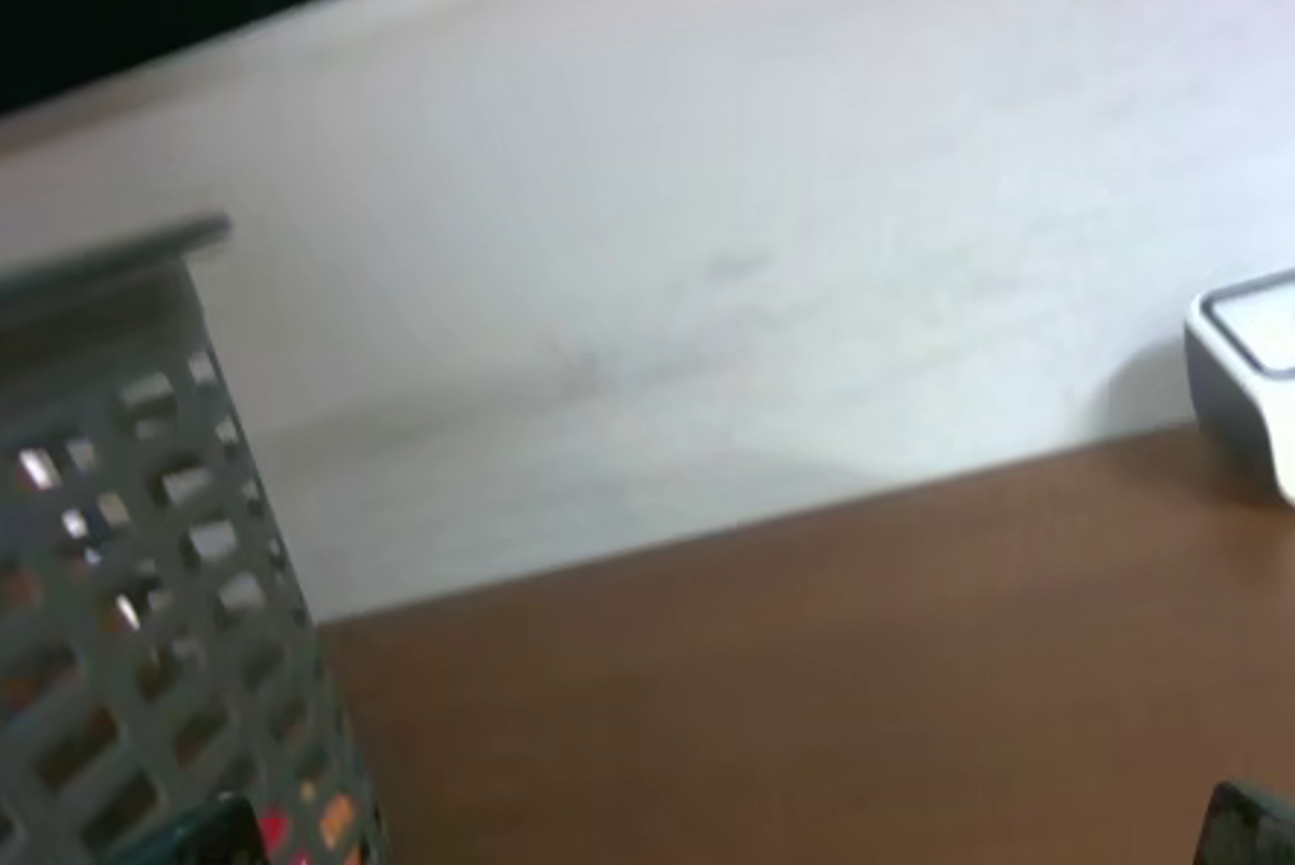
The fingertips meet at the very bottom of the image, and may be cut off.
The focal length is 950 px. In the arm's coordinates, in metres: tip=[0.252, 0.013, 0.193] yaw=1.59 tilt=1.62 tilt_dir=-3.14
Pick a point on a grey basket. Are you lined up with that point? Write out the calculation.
Grey basket: at (68, 677)
Going straight down, the gripper lands: below the image
Gap right in the image ≈ -0.196 m
Gap up in the image ≈ 0.142 m
Image right, in the arm's axes = (cos(yaw), sin(yaw)) = (cos(1.59), sin(1.59)) = (-0.019, 1.000)
Image up, in the arm's axes = (-sin(yaw), cos(yaw)) = (-1.000, -0.019)
Move = gap right × image right + gap up × image up = -0.196 × (-0.019, 1.000) + 0.142 × (-1.000, -0.019) = (-0.138, -0.199) m
New position = tip + move = (0.252, 0.013) + (-0.138, -0.199) = (0.114, -0.186) m
Length of the move = √((-0.138)² + (-0.199)²) = 0.242 m
Lined up (within 0.02 m)? 0.242 ≥ 0.02, so no
